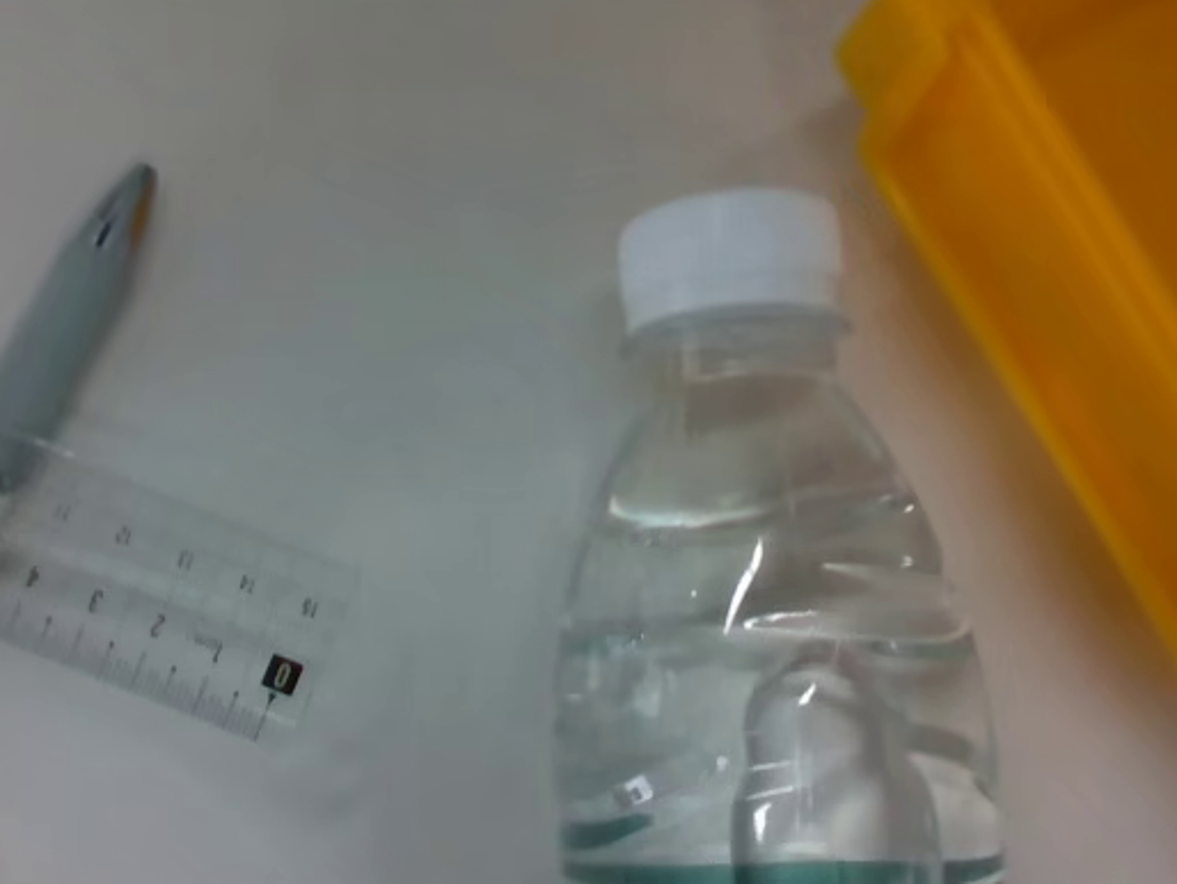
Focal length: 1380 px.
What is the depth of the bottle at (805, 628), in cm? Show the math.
Actual span ≈ 5.8 cm
Edges: (556, 646), (960, 617)
Span in the image = √((960 - 556)² + (646 - 617)²) = 405 px
Distance = focal length × actual span / span in the image = 1380 × 5.8 / 405 = 19.8 cm
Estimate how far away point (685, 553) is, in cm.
19.3
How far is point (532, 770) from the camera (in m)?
0.221
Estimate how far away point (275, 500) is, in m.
0.223
